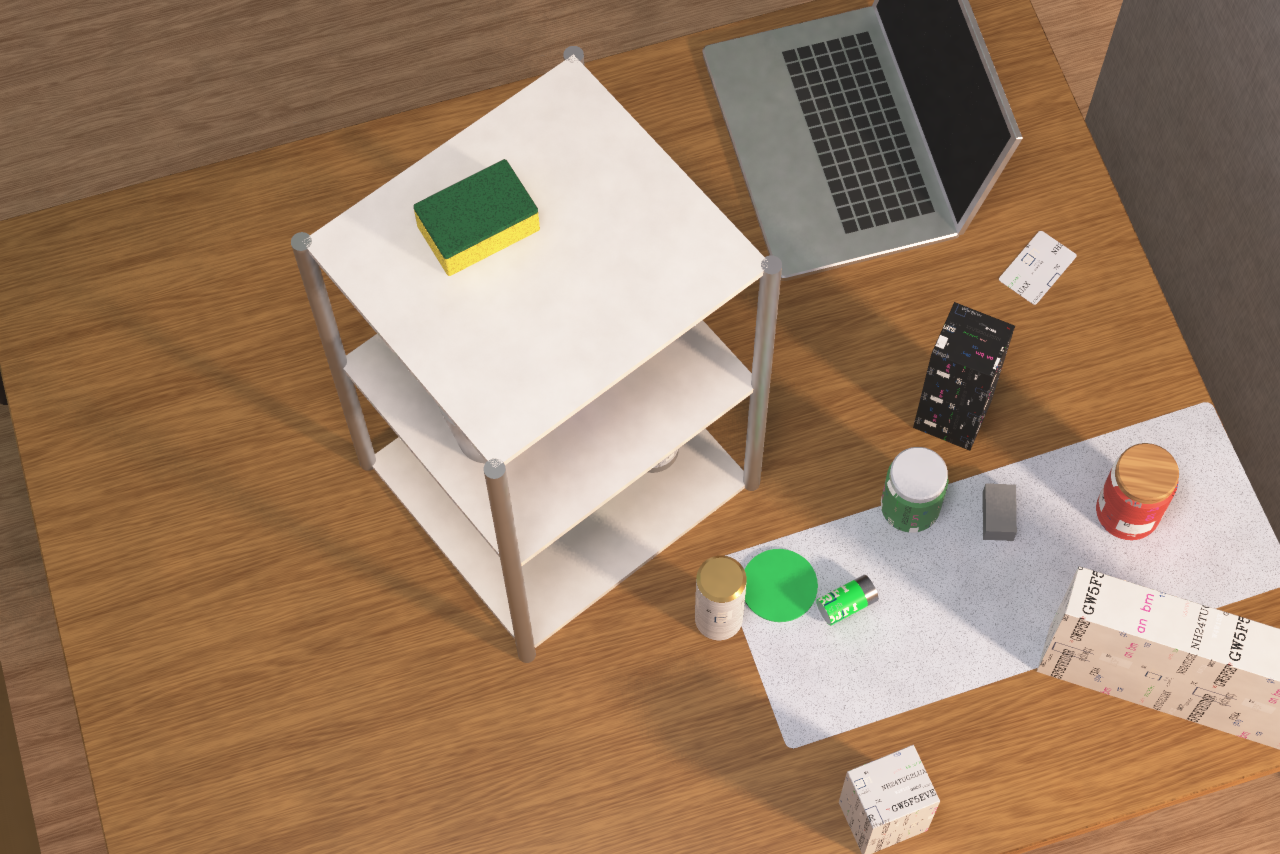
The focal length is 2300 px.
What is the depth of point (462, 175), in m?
2.171
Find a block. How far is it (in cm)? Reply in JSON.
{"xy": [999, 512], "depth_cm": 257.1}
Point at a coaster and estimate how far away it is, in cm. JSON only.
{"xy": [780, 585], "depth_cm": 256.3}
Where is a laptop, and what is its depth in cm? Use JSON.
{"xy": [864, 130], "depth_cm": 278.7}
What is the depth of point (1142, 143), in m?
3.220
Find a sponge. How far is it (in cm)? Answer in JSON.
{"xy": [477, 217], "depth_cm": 210.7}
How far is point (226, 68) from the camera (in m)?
3.703
